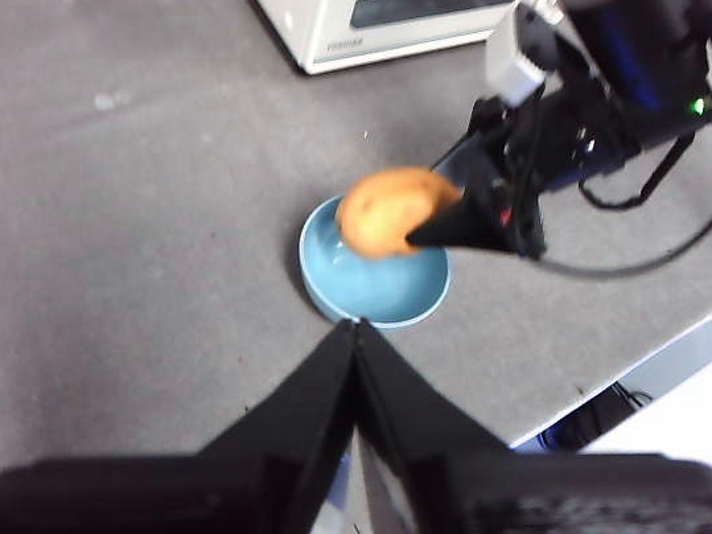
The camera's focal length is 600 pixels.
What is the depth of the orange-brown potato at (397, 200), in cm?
44.3
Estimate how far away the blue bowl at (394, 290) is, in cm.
46.3
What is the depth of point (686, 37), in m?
0.31
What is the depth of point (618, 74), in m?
0.33
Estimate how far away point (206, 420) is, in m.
0.42
